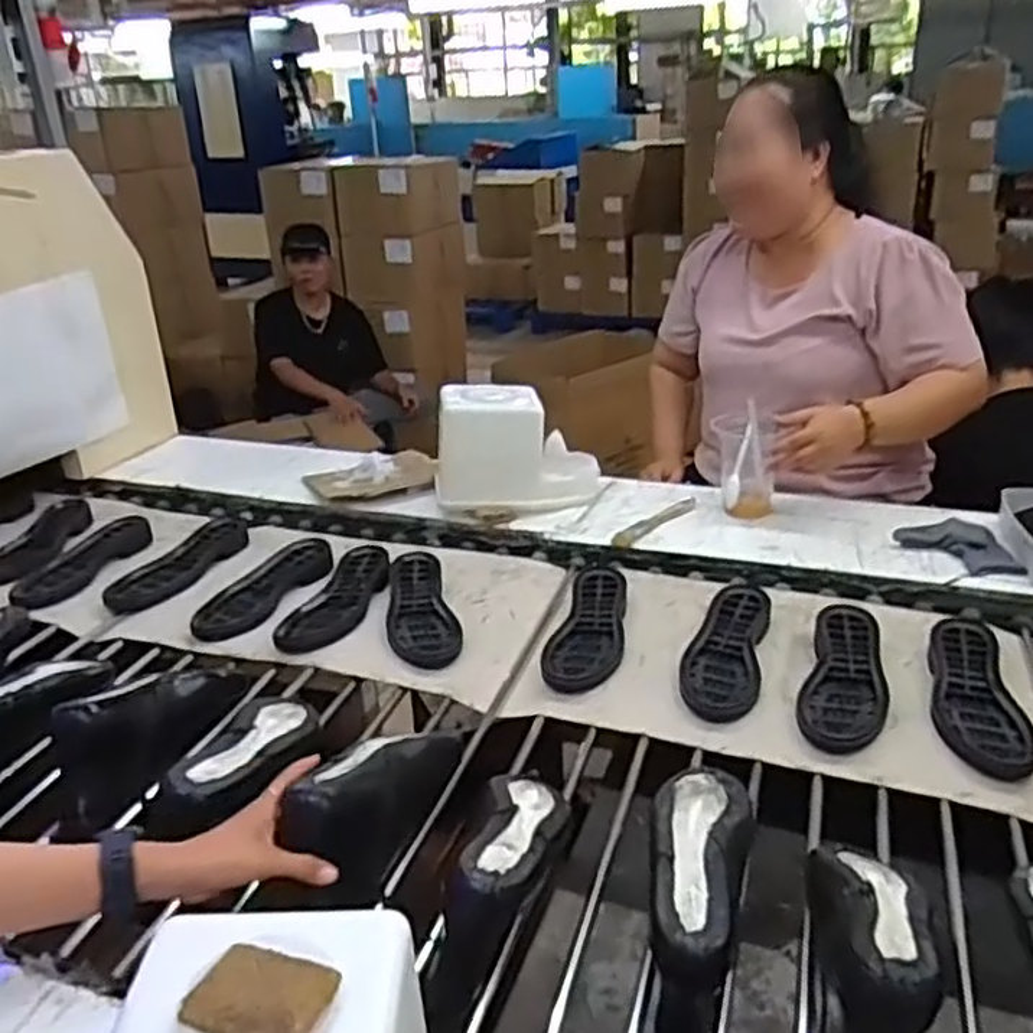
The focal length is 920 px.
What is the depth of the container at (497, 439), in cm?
141.8
